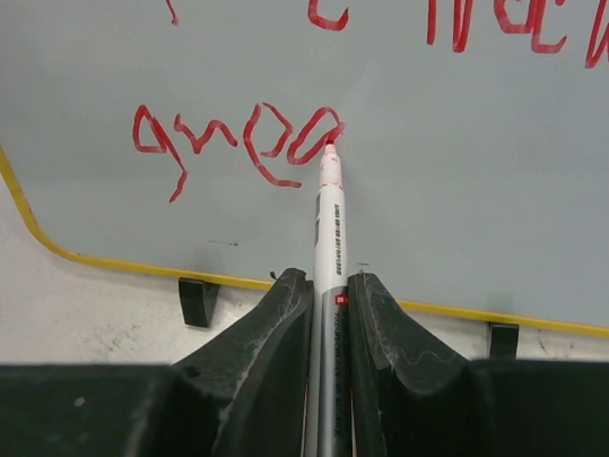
the point at (460, 328) depth ... 0.264 m
closest between the point at (10, 261) and the point at (545, 386) ... the point at (545, 386)
the point at (557, 54) ↔ the point at (10, 261) distance ... 0.306 m
the point at (540, 82) distance from lens ... 0.165 m
camera distance difference the point at (159, 300) vs the point at (50, 110) ... 0.067 m
the point at (557, 54) camera distance ... 0.158 m
d(the point at (540, 82), the point at (545, 386)) ... 0.163 m
